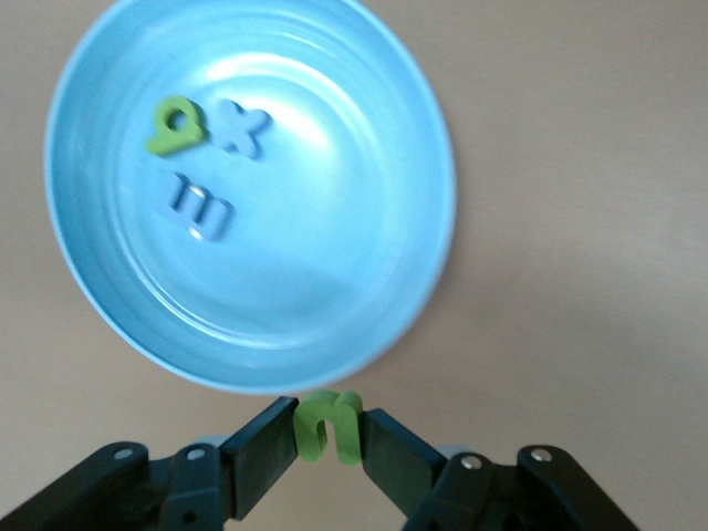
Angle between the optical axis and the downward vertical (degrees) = 15
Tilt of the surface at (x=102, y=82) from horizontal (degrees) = 48
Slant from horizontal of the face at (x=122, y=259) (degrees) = 30
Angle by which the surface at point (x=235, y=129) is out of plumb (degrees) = 87
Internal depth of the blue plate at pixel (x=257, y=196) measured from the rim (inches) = 0.9
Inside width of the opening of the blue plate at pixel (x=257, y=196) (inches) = 7.4
